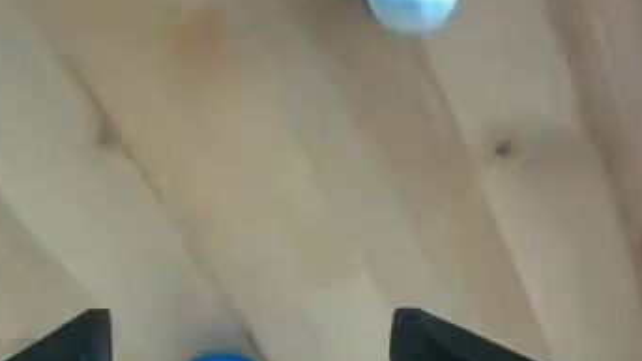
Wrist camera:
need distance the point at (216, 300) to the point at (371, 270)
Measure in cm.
5.5

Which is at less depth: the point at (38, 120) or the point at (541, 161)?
point at (38, 120)

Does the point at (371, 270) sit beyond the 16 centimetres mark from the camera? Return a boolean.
true

